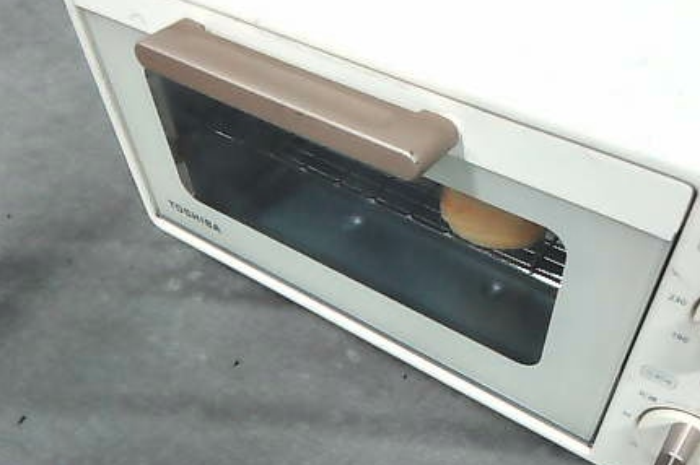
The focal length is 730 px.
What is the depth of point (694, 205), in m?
0.22
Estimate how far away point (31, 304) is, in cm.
46.4
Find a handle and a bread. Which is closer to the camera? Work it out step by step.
Handle: at (370, 130), depth ≈ 24.9 cm
Bread: at (477, 221), depth ≈ 33.4 cm
Compare the depths: 24.9 < 33.4
Answer: handle
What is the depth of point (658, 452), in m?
0.31
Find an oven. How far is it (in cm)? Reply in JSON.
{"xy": [586, 311], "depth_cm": 28.4}
